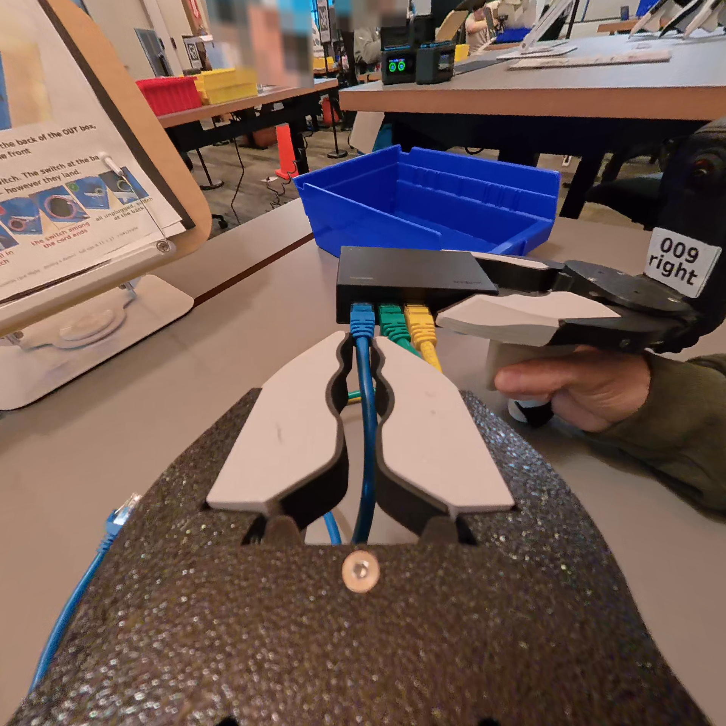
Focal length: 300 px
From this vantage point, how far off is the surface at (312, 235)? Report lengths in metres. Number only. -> 0.546
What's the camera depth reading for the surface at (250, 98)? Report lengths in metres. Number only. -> 1.472
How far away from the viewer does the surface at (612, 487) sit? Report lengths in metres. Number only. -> 0.216
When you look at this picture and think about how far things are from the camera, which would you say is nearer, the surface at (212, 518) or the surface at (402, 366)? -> surface at (212, 518)
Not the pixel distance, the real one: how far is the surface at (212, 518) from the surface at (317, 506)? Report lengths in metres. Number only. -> 0.022
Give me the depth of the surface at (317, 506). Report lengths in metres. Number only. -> 0.071
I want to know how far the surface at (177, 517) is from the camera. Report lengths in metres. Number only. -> 0.060
